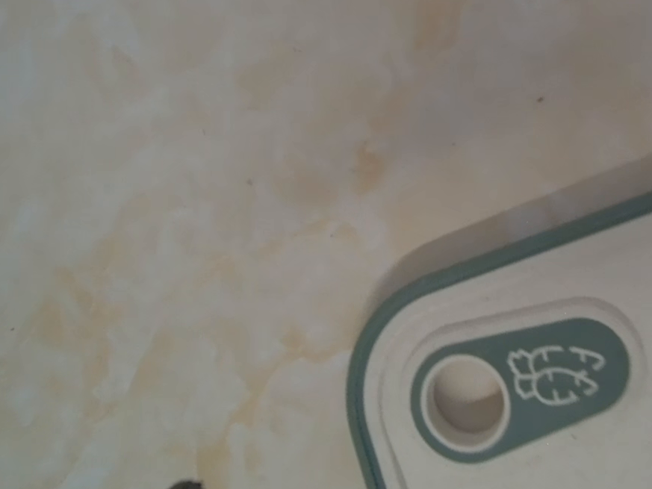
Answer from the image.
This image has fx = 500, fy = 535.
Compared with point column 4, row 322, is point column 642, row 231 closer to the camera?
Answer: Yes
Compared with point column 494, row 434, is point column 83, row 385 closer to the camera?
Answer: No
Compared with point column 55, row 144, is point column 202, row 67 closer to the camera?
Answer: Yes
I'd like the distance from the camera to point column 118, row 151. (in centimetres) Just the number.
Answer: 22.0
So how far is point column 83, row 385 from point column 4, row 322? (in centimetres) Just the number.
Answer: 4.4
In three-dimensional space, how far apart are point column 202, row 67 and point column 642, row 231? (in centimetres) Just the number.
Answer: 16.5
What is the Euclidean distance between point column 494, row 434 and point column 118, row 151? (in centimetres) Just the number.
Answer: 17.0
